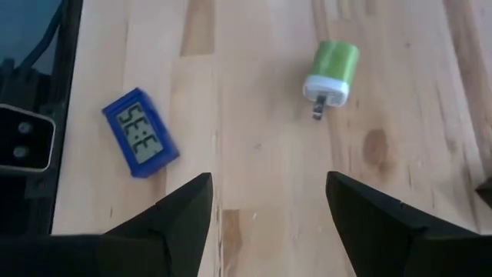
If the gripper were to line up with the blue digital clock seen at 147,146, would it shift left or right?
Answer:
Left.
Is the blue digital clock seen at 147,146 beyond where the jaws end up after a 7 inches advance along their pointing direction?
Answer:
No.
